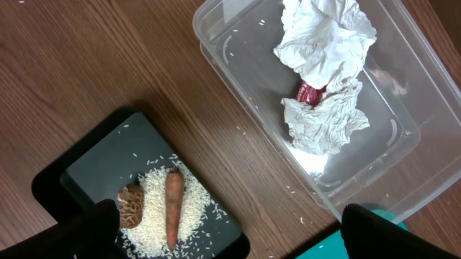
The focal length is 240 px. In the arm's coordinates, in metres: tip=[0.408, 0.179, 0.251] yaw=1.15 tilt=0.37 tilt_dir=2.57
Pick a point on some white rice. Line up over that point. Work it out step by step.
White rice: at (146, 236)
Spot straight below the gripper: (219, 137)
Gap right in the image ≈ -0.110 m
Gap up in the image ≈ -0.152 m
Image right, in the arm's axes = (cos(yaw), sin(yaw)) = (cos(1.15), sin(1.15)) = (0.408, 0.913)
Image up, in the arm's axes = (-sin(yaw), cos(yaw)) = (-0.913, 0.408)
Move = gap right × image right + gap up × image up = -0.110 × (0.408, 0.913) + (-0.152) × (-0.913, 0.408) = (0.094, -0.162) m
Goal = tip + move = (0.408, 0.179) + (0.094, -0.162) = (0.502, 0.017) m
Length of the move = √(0.094² + (-0.162)²) = 0.187 m
Lined up before the move (within 0.02 m)? 0.187 ≥ 0.02, so no
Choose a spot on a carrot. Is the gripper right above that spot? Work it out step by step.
Carrot: at (175, 178)
Spot straight below the gripper: (219, 137)
Gap right in the image ≈ -0.061 m
Gap up in the image ≈ -0.055 m
Image right, in the arm's axes = (cos(yaw), sin(yaw)) = (cos(1.15), sin(1.15)) = (0.408, 0.913)
Image up, in the arm's axes = (-sin(yaw), cos(yaw)) = (-0.913, 0.408)
Move = gap right × image right + gap up × image up = -0.061 × (0.408, 0.913) + (-0.055) × (-0.913, 0.408) = (0.025, -0.078) m
Goal = tip + move = (0.408, 0.179) + (0.025, -0.078) = (0.433, 0.101) m
Length of the move = √(0.025² + (-0.078)²) = 0.082 m
Lined up (within 0.02 m)? 0.082 ≥ 0.02, so no
